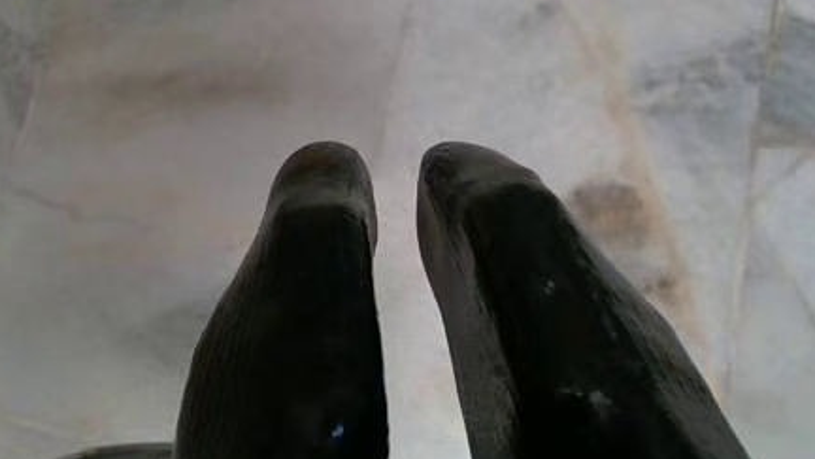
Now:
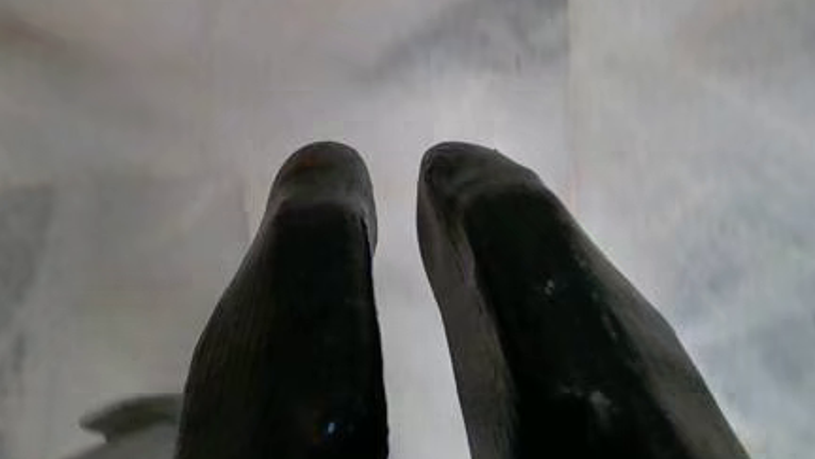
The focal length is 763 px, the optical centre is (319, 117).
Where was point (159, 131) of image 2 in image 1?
out of view
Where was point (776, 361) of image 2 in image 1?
out of view
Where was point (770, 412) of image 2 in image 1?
out of view
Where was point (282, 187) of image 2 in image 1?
on the gripper
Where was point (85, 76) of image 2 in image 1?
out of view
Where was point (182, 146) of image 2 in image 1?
out of view
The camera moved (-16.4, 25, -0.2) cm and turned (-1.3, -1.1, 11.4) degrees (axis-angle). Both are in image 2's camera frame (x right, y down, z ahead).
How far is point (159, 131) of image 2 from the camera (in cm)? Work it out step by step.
Match in image 1: out of view, so can't triangulate
Depth ≈ 70.4 cm
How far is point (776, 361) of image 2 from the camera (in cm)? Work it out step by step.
Match in image 1: out of view, so can't triangulate
Depth ≈ 60.3 cm
